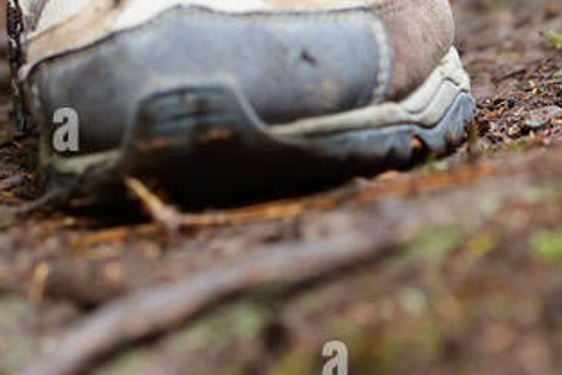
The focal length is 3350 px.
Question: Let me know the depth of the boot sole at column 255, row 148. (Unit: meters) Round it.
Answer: about 0.74 meters

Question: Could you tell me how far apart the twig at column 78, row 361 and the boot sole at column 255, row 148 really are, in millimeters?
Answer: about 81 millimeters

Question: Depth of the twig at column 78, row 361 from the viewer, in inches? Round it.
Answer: about 27 inches

